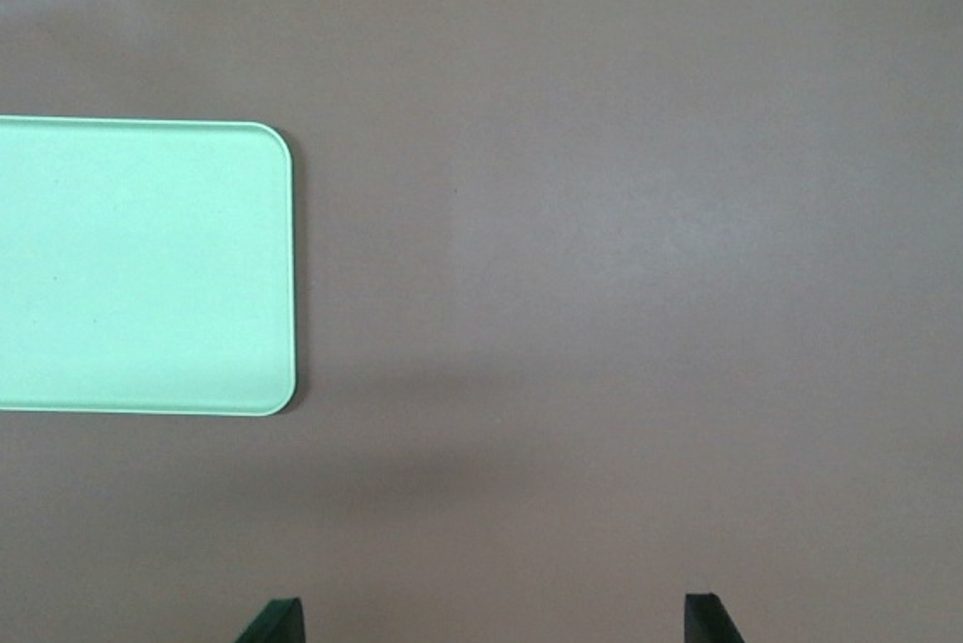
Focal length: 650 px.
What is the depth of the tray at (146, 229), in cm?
59.6
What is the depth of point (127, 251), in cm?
58.8
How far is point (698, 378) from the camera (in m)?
0.605
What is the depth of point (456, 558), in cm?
62.6
